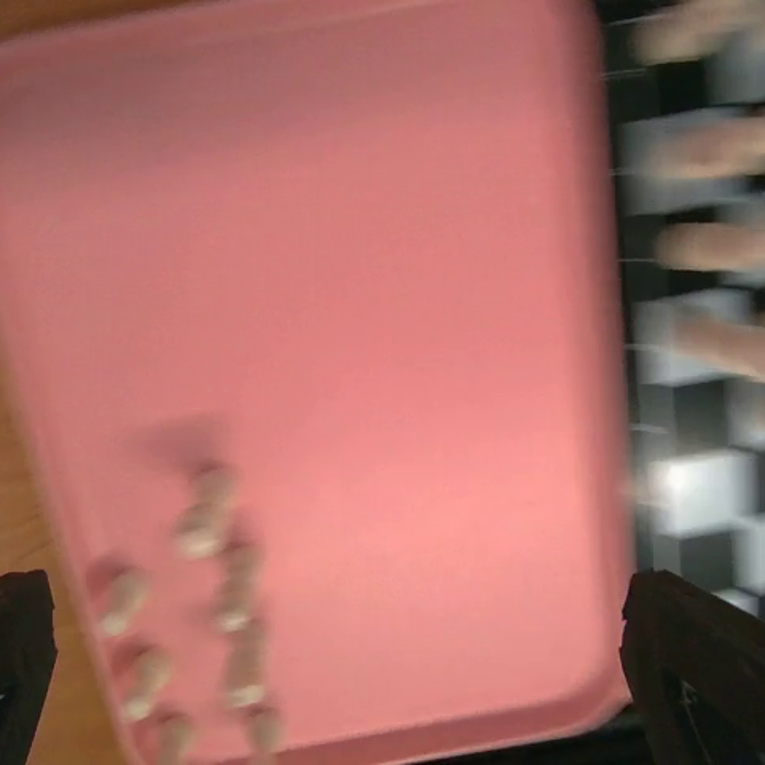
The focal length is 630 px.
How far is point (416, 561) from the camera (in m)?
0.26
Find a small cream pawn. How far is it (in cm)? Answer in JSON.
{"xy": [152, 665], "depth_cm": 26.7}
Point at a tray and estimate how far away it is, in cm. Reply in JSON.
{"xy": [294, 239], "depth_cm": 23.4}
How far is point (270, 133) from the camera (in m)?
0.23
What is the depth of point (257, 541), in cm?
25.9
